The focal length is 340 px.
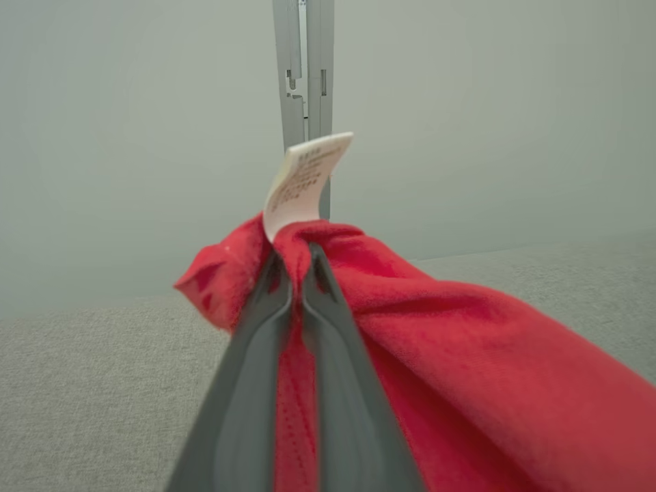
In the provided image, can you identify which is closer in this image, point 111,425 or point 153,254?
point 111,425

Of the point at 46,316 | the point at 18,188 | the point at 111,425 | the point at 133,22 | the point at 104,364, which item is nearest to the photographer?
the point at 111,425

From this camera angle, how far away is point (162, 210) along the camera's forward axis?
0.517 m

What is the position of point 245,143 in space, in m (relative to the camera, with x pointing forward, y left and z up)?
(0.489, 0.124, 0.155)

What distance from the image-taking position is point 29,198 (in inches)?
17.96

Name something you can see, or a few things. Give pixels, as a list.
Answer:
- red garment [463, 383]

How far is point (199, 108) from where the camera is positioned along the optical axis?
1.464 ft

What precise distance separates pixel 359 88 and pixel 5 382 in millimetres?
505

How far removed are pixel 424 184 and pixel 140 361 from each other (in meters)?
0.511

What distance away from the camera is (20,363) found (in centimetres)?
21.5

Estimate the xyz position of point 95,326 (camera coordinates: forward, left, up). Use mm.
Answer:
(253, 191, -67)

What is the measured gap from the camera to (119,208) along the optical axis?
19.64 inches

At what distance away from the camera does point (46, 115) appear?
0.403 metres

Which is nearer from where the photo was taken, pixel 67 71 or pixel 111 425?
pixel 111 425

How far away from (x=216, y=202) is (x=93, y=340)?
1.074 ft

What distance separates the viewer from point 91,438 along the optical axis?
0.175 meters

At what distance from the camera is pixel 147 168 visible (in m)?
0.474

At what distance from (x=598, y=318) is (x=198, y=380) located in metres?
0.295
